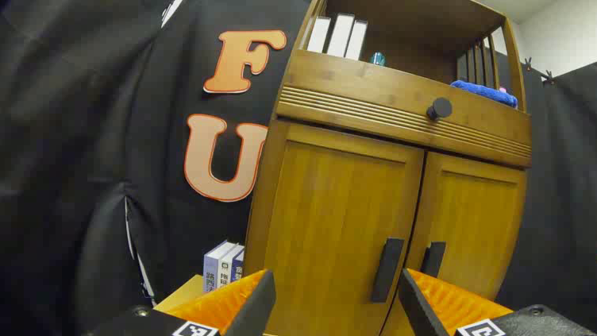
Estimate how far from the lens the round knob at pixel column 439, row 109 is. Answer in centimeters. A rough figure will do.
around 37cm
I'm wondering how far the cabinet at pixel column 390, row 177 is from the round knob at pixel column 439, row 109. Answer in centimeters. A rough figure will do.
around 16cm
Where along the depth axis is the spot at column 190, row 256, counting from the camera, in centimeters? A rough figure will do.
around 91cm
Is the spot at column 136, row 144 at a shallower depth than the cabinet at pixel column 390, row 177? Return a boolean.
false
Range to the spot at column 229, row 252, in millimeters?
around 606mm
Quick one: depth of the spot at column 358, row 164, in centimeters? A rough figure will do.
around 42cm
